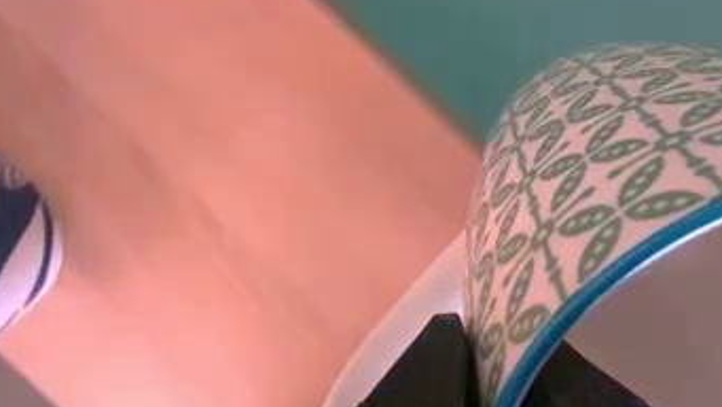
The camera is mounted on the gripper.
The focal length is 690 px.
| camera-nearest of point (30, 100) and point (348, 85) | point (348, 85) |
| camera-nearest of point (24, 361) and point (174, 196) | point (174, 196) |
| camera-nearest of point (615, 210) and point (187, 198) | point (615, 210) |
| sensor-to-point (24, 183) distance | 0.247 m |
| point (24, 361) distance from point (615, 210) | 0.264 m |
| point (187, 198) to point (174, 196) straight line | 0.005 m |
